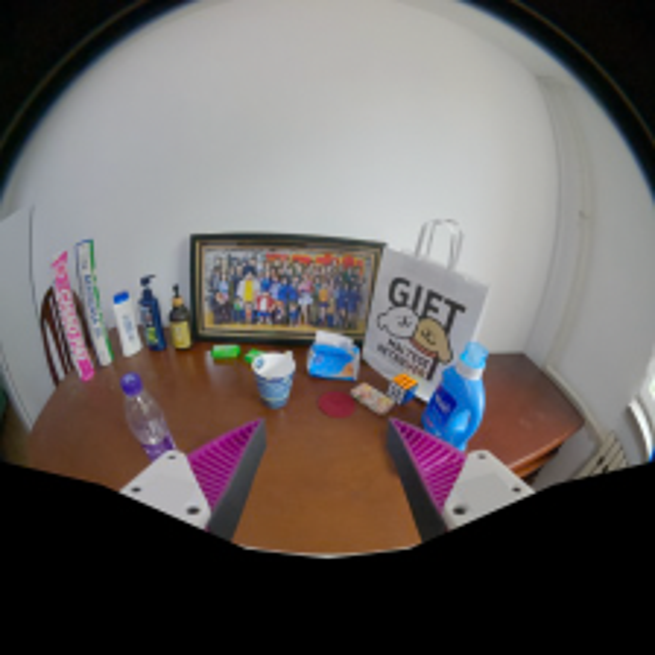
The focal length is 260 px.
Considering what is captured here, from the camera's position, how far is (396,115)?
599 millimetres

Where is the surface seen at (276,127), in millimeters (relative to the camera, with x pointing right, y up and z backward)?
(-162, 609, -589)

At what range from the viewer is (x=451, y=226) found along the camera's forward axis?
78.4cm

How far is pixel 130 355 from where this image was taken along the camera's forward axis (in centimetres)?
62.7

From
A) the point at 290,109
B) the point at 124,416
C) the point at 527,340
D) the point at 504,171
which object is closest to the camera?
the point at 124,416

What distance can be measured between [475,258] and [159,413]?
3.465 feet

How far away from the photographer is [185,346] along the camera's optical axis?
0.704 metres

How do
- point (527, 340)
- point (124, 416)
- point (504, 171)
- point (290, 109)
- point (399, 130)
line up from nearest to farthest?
1. point (124, 416)
2. point (290, 109)
3. point (399, 130)
4. point (504, 171)
5. point (527, 340)

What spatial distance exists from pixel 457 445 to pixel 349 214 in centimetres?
70.3

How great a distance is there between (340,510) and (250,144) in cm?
94.1

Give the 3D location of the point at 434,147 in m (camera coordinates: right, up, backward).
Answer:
(0.361, 0.613, -0.658)

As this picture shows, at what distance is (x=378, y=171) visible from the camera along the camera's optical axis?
0.690 meters

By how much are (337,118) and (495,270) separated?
835 millimetres

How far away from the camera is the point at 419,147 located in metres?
0.657

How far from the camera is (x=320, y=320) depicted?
31.97 inches

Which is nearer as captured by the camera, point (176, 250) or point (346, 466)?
point (346, 466)

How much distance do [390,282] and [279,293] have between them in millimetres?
334

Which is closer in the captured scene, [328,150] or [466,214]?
[328,150]

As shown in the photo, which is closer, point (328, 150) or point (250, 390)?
point (250, 390)

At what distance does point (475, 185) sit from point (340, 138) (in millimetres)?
518

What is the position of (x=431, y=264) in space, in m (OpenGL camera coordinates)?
(0.235, 0.141, -0.543)

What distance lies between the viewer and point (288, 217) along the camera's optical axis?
0.727m

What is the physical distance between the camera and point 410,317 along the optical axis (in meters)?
0.618
